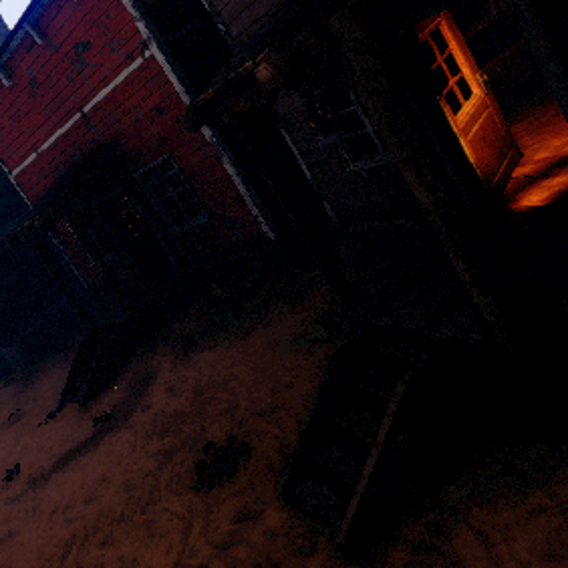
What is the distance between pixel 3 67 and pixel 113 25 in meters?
4.39

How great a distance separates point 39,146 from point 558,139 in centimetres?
1130

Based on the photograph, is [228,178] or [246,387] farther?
[228,178]

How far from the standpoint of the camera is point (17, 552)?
8.44 meters

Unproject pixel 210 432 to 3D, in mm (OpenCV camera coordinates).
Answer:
(-1032, 1946, 8474)

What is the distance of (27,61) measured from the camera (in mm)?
13129

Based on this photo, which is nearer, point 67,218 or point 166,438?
point 166,438

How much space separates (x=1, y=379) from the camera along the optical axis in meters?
18.7

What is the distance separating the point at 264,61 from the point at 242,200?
7412 millimetres

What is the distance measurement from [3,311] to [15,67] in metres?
9.20

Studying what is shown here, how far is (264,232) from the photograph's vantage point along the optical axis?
39.2 feet

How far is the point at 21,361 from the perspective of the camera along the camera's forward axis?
18.9 metres

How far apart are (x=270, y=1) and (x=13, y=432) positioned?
1041 centimetres

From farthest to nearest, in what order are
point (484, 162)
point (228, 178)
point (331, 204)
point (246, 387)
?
point (228, 178) → point (331, 204) → point (246, 387) → point (484, 162)

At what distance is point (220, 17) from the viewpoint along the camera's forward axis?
30.6ft

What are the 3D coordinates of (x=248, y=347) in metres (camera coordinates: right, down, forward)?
(-0.62, 0.96, 9.91)

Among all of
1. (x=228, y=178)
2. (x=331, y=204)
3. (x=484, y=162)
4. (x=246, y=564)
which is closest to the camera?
(x=246, y=564)

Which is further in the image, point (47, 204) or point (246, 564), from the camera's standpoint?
point (47, 204)

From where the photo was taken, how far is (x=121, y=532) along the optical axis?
755cm

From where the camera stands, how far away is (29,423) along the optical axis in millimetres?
13353

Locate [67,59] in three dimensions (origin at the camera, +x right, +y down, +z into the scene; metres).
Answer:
(-4.40, -4.52, 12.31)

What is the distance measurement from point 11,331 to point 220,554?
14003 mm

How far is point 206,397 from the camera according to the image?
30.4ft
